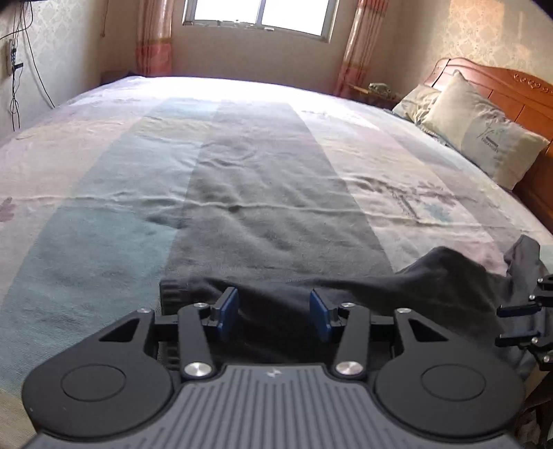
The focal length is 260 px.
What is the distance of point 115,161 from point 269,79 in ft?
7.302

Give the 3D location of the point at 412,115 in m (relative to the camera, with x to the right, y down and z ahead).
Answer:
(0.898, -0.771, 1.375)

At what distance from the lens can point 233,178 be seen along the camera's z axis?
14.22 inches

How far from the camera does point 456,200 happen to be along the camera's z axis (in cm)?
50.3

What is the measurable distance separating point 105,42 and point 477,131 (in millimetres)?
2750

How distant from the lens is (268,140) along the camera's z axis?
0.507 m

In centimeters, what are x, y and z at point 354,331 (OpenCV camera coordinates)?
(2.7, 3.3, 7.9)

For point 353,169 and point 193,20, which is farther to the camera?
point 193,20

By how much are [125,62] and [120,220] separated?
7.989ft

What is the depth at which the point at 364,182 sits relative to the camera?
17.12 inches

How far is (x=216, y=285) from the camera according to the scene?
19.5cm

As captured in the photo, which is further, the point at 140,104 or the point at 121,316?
the point at 140,104

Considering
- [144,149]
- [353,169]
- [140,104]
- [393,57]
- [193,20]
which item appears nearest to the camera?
[144,149]

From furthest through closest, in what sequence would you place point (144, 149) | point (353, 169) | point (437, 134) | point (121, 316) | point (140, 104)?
point (437, 134)
point (140, 104)
point (353, 169)
point (144, 149)
point (121, 316)

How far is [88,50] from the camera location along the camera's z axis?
1.242 meters

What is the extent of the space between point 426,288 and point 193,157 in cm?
37.9

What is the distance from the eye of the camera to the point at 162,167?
0.355 m

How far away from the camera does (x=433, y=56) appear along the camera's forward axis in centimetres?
143.1

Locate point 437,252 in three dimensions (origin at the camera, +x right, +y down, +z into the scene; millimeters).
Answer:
(191, 22, 259)

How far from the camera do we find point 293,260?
0.843 ft

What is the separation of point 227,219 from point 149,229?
9.0cm

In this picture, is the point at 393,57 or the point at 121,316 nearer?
the point at 121,316

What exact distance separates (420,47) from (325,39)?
0.923 meters
